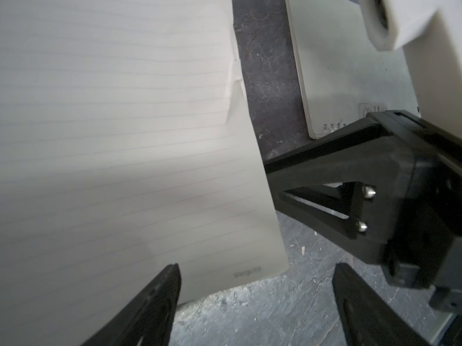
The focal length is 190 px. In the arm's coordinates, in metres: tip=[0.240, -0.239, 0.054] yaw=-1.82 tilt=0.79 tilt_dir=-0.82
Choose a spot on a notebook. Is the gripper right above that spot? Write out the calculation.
Notebook: at (121, 184)
Where the gripper would land: (223, 256)
Error right in the picture ≈ -0.063 m
Error up in the picture ≈ 0.044 m
Picture right, in the arm's axes = (cos(yaw), sin(yaw)) = (cos(-1.82), sin(-1.82)) = (-0.247, -0.969)
Picture up, in the arm's axes = (-sin(yaw), cos(yaw)) = (0.969, -0.247)
Move = error right × picture right + error up × picture up = -0.063 × (-0.247, -0.969) + 0.044 × (0.969, -0.247) = (0.058, 0.050) m
Goal = tip + move = (0.240, -0.239) + (0.058, 0.050) = (0.298, -0.189) m
Length of the move = √(0.058² + 0.050²) = 0.077 m
Lined up (within 0.02 m)? 0.077 ≥ 0.02, so no
